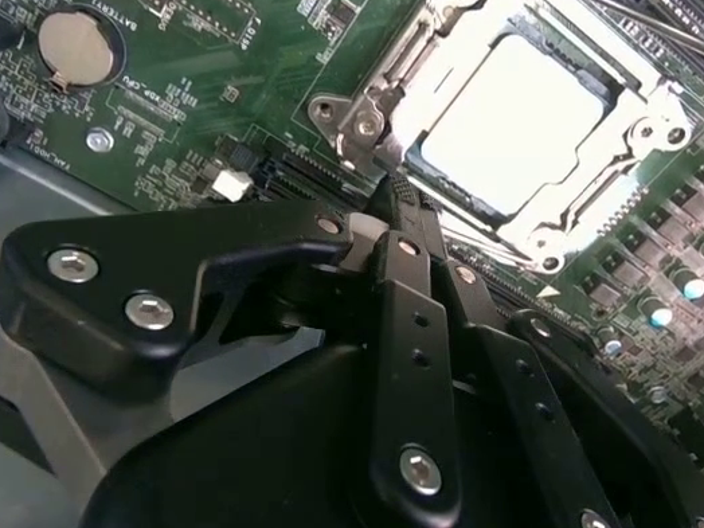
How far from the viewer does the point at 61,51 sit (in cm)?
14.5

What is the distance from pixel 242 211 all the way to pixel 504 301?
11.9 centimetres

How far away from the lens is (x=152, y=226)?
3.41 inches

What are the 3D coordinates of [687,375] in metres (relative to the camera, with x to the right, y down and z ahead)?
(0.136, 0.045, 0.213)

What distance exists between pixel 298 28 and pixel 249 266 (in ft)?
0.277

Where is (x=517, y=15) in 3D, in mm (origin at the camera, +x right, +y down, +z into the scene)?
(45, -67, 139)

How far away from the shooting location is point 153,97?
0.157 m

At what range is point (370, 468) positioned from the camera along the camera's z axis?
62 millimetres

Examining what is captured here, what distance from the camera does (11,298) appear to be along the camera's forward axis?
0.068m

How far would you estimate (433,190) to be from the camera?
0.549 feet

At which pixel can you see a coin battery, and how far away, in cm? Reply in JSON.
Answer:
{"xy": [77, 45], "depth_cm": 14.4}

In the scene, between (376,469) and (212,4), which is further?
(212,4)

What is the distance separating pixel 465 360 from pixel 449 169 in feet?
0.249

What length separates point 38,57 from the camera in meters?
0.151

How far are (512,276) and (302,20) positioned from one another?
4.31 inches

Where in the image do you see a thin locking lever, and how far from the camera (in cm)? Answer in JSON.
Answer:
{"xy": [672, 32], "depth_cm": 14.4}

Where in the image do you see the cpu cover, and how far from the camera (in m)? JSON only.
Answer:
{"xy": [477, 0], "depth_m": 0.136}

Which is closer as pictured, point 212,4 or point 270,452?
point 270,452

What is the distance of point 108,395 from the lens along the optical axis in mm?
70

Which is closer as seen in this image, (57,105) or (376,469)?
(376,469)
